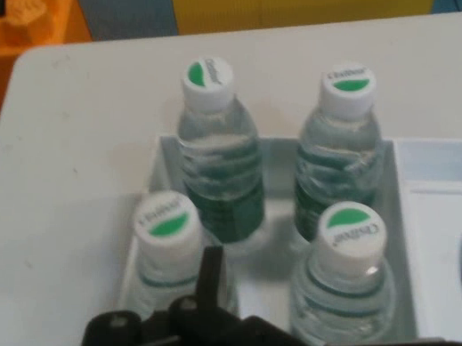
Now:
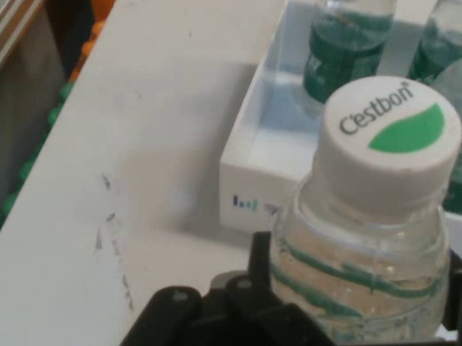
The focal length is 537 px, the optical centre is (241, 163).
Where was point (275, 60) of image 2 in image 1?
hidden
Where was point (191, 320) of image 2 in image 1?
on the gripper
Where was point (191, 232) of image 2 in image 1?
out of view
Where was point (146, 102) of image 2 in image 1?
[36, 269]
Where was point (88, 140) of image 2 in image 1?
out of view
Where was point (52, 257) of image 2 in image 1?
out of view
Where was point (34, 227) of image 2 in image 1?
out of view
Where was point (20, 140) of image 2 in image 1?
out of view
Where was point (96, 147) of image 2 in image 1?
out of view
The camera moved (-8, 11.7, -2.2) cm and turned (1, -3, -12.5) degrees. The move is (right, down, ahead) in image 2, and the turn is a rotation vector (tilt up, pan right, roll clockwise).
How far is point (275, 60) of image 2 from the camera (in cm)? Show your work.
Match in image 1: hidden, so can't triangulate
Depth by eye ≈ 48.3 cm
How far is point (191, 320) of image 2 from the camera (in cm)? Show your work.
Match in image 1: it moves with the camera, so can't triangulate
Depth by eye ≈ 12.6 cm
